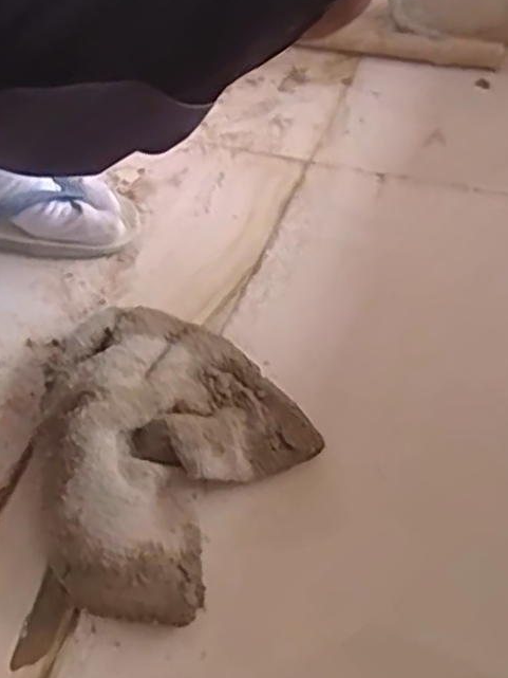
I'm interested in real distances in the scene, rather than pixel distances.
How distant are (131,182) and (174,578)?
0.442 meters

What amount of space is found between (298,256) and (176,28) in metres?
0.305

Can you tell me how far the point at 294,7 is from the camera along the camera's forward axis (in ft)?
1.303

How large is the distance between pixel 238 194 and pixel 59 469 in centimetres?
38.9

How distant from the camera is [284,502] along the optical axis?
0.860m

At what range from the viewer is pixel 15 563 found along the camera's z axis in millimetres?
484

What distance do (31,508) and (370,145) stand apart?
0.533 meters

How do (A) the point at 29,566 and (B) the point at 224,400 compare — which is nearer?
(A) the point at 29,566

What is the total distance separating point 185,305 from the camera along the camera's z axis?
0.660 meters

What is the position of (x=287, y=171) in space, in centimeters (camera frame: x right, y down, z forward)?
(3.4, -17.1, 78.6)

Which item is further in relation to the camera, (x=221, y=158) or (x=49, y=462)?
(x=221, y=158)

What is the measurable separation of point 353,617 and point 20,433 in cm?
42.0

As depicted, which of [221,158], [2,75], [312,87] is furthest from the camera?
[312,87]

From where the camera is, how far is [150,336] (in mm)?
573

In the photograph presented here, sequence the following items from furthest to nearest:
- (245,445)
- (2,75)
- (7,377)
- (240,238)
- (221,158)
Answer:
(221,158) > (240,238) > (7,377) > (245,445) > (2,75)

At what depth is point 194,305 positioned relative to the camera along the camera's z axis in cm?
66.2

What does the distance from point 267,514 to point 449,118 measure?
48.0 cm

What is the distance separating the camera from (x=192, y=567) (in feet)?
1.529

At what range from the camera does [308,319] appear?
676mm

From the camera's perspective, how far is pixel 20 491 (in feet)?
1.695

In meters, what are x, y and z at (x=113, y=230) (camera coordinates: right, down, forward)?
(-0.127, -0.098, 0.682)

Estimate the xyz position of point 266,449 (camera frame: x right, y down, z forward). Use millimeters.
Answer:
(8, 74, 528)

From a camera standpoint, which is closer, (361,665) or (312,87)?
(361,665)
